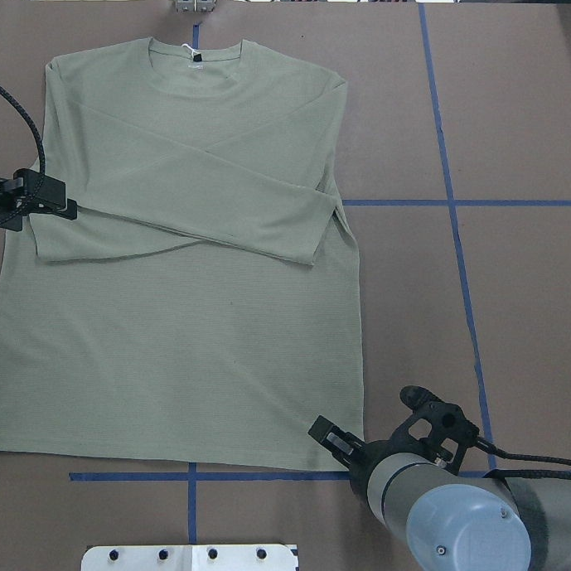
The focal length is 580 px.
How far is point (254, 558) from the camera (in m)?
0.709
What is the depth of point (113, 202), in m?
0.891
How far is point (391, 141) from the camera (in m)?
0.941
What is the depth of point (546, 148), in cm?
93.8
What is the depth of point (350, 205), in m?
0.897
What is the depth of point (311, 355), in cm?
81.3
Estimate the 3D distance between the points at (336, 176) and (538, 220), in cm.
31.6
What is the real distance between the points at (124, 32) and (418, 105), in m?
0.522
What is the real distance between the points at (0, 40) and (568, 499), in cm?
102.2
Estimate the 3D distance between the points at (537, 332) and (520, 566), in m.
0.492
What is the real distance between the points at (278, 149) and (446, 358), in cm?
40.5
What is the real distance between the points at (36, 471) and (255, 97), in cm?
66.7
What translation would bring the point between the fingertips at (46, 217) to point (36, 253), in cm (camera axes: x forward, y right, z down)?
19.7, -7.0, 3.4
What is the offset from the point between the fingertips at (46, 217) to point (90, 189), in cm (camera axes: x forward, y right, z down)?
23.0, 0.3, -6.5
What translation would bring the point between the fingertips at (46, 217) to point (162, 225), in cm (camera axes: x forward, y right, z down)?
21.5, 11.6, -0.8
